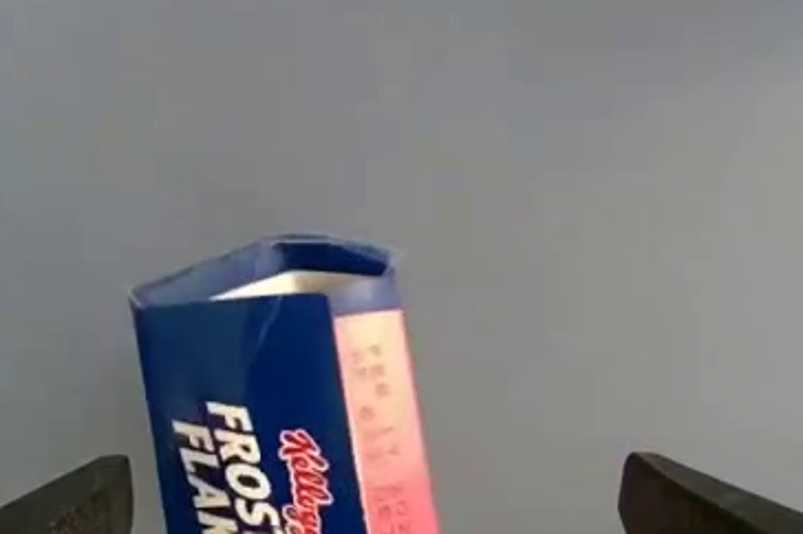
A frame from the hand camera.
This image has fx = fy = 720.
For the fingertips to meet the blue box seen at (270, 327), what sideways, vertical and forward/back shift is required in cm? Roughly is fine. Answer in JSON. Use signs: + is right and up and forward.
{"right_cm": -2, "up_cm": 2, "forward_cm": 1}
